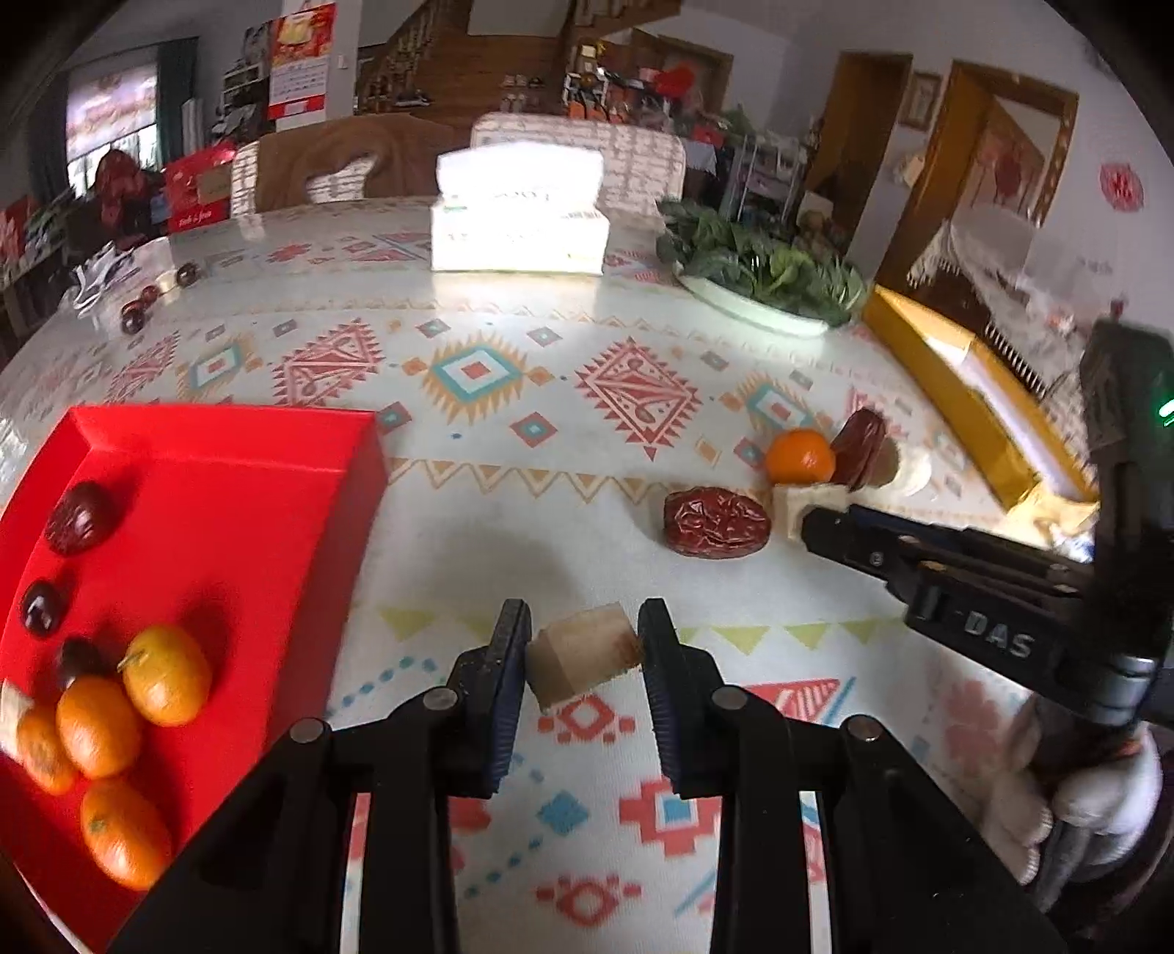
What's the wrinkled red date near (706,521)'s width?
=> 2.7 centimetres
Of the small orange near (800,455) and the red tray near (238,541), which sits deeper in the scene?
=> The small orange
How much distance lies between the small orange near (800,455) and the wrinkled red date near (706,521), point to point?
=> 6.6 centimetres
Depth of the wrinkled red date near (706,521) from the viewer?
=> 16.3 centimetres
